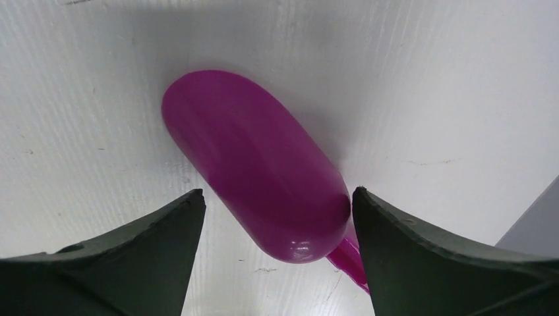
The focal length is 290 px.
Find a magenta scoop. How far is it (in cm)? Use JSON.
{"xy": [251, 151], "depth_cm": 11.8}
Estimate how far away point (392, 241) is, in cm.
9.6
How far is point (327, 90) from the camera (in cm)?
13.8
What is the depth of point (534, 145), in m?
0.179
